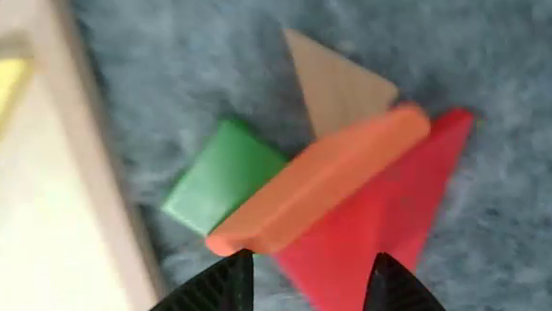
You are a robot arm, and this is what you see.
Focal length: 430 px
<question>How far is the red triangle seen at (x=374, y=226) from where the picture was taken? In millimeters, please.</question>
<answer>133 millimeters.</answer>
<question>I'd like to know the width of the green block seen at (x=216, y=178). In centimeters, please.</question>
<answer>2.0 centimeters.</answer>
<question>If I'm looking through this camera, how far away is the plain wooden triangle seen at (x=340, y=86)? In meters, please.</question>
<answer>0.120 meters.</answer>
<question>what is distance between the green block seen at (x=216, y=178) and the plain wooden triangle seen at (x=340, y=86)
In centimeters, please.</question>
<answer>4.5 centimeters.</answer>
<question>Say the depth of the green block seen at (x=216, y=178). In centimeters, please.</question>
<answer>13.0 centimeters.</answer>
